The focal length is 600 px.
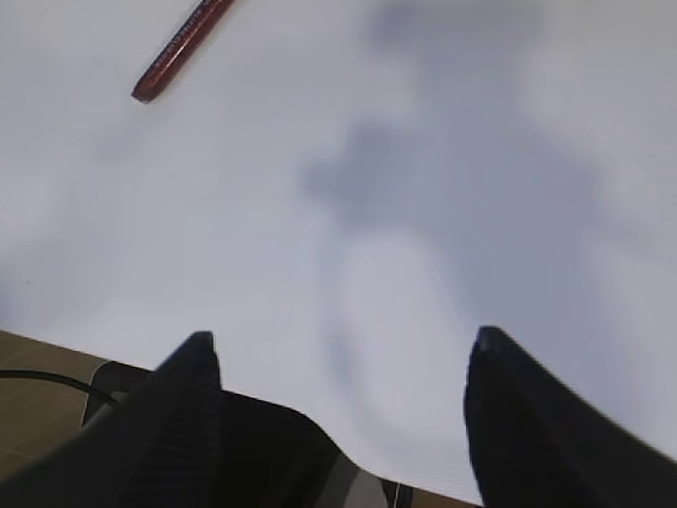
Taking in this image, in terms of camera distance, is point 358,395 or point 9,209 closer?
point 358,395

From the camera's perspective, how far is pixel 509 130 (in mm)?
352

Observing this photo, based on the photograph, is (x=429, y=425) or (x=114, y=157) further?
(x=114, y=157)

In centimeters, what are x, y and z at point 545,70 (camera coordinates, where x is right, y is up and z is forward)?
(12.2, 10.8, 35.0)

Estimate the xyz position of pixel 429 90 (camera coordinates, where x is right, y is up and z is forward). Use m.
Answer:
(0.055, 0.099, 0.359)

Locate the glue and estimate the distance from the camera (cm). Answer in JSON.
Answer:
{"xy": [200, 22], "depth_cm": 37.1}

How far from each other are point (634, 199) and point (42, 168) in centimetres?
36.4

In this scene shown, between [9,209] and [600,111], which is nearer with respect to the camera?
[600,111]

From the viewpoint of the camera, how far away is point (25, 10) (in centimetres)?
39.8

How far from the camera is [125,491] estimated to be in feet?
0.240

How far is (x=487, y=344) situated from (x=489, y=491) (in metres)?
0.025

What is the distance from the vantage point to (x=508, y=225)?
1.148 feet

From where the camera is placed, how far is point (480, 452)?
11.2cm

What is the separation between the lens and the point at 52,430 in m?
1.271

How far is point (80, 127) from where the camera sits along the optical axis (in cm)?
38.9

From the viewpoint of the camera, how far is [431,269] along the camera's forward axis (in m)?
0.355

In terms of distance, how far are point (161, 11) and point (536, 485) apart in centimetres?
38.1

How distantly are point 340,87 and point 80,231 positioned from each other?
0.188 m
